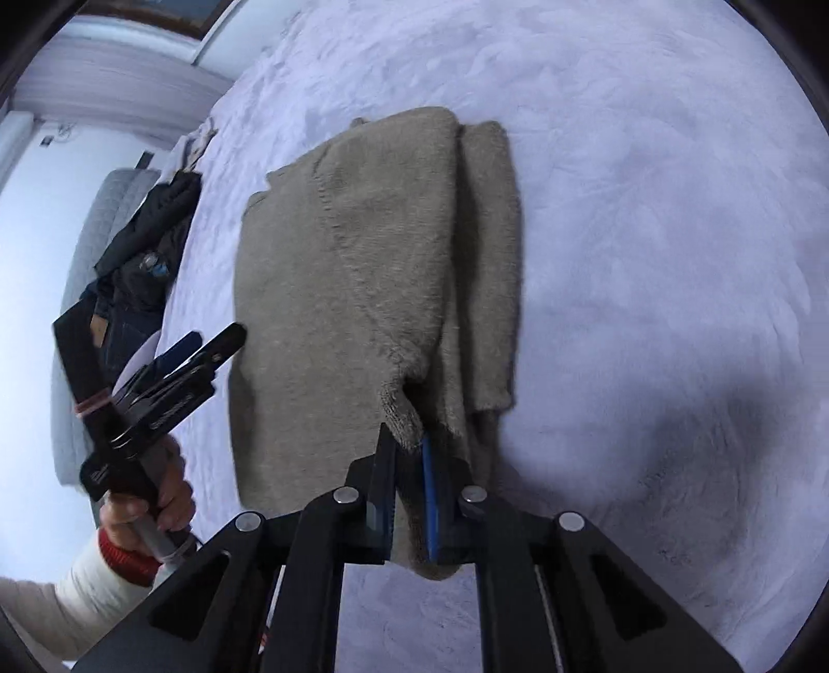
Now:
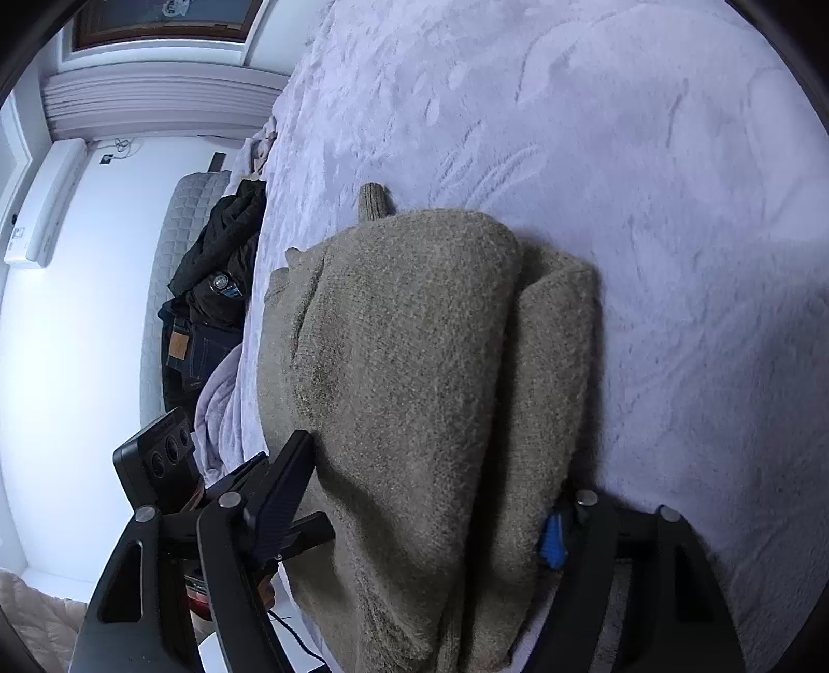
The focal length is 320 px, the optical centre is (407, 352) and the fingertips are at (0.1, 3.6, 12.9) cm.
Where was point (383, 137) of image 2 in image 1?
[372, 97]
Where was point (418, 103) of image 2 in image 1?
[404, 76]
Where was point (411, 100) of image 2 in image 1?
[399, 75]
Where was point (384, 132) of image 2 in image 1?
[373, 94]
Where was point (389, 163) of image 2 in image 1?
[378, 107]
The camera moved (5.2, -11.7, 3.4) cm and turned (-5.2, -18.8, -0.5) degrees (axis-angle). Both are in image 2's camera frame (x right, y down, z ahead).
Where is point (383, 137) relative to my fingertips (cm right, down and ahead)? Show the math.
Match in image 1: (372, 97)
Lens distortion: too large to triangulate
Depth by eye ~ 15.5 cm
Right of the camera ~ -1.4 cm
Down from the camera ~ -12.5 cm
Offset = (right, down, depth) - fingertips = (-1.4, -12.5, 15.5) - (0.1, 3.6, 12.9) = (-1.5, -16.1, 2.6) cm
If I closed now, would that point be between the fingertips? no
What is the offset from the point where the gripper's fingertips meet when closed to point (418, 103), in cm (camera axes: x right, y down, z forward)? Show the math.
Match in image 1: (404, 76)
Lens distortion: large, but it has little effect on this depth
Corrected for the turn = (404, 76) rotated by (5.2, 18.8, 0.5) degrees = (521, 3)
Shift in x = 521 - 418 = 103 px
Pixels from centre = 521 - 407 = 114 px
Depth = (focal length * move right - pixels from centre * move ahead) / shift = (320 * 5.2 - 114 * 3.4) / 103 = (1664 - 387.6) / 103 = 1276.4 / 103 = 12.4 cm
Right of the camera ~ 0.6 cm
Down from the camera ~ -12.5 cm
Offset = (right, down, depth) - fingertips = (0.6, -12.5, 12.4) - (0.1, 3.6, 12.9) = (0.5, -16.1, -0.5) cm
If I closed now, would that point be between the fingertips? no
